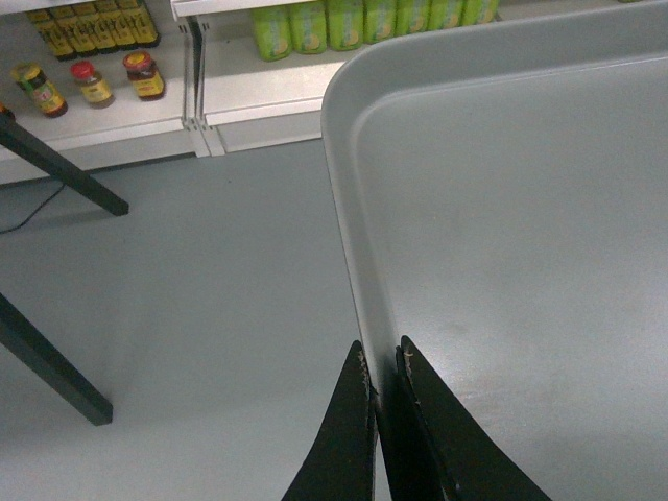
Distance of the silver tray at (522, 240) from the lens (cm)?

The depth is 11.8 cm.

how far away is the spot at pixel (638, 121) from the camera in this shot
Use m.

About 0.138 m from the camera.

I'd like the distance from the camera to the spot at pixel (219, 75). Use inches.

47.3 in or so.

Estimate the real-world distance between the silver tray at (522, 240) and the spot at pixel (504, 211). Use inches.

Somewhere around 0.4 in.

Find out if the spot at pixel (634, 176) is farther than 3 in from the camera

Yes

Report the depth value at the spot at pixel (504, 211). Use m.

0.123 m, roughly.

